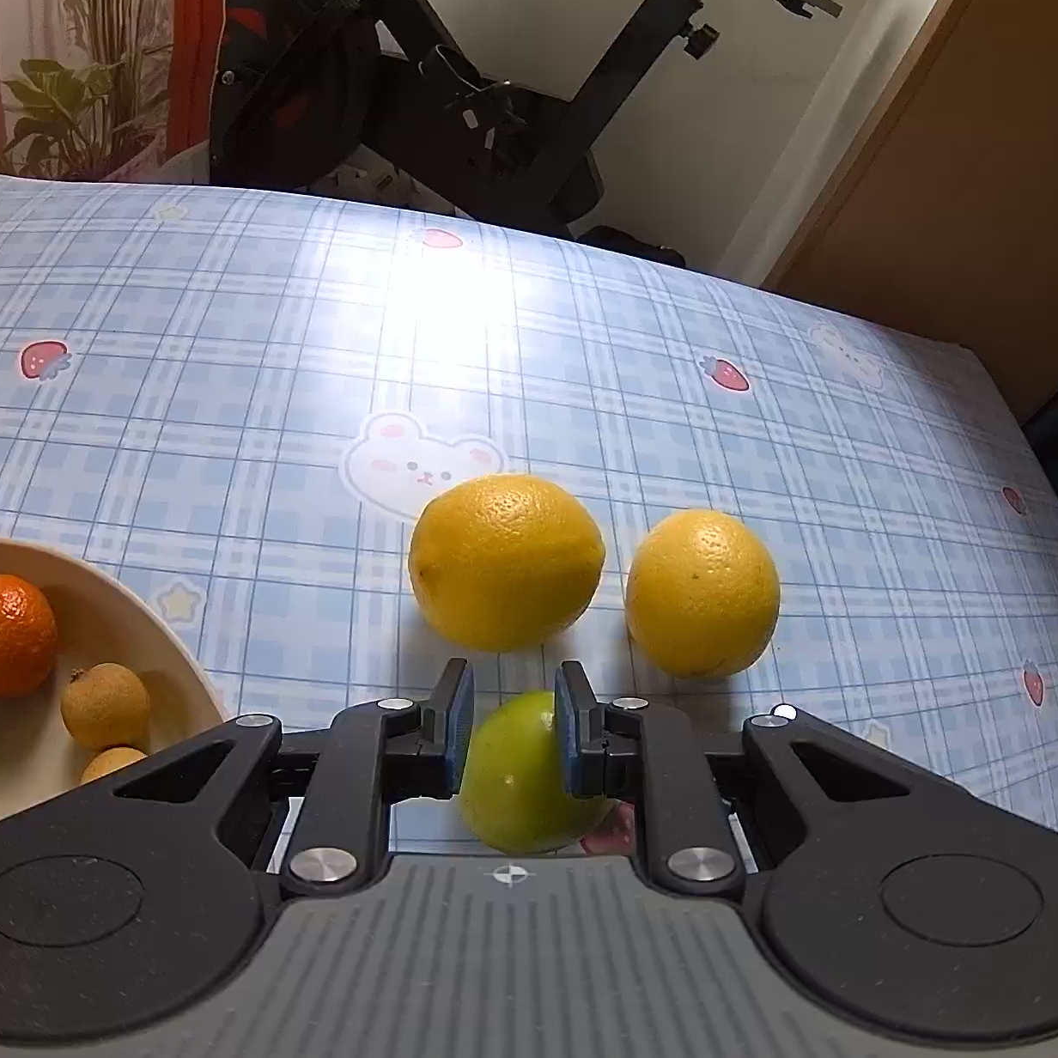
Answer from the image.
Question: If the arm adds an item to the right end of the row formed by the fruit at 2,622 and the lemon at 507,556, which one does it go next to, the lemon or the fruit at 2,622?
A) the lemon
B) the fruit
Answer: A

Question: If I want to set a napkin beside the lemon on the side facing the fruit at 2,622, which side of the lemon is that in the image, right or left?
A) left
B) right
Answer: A

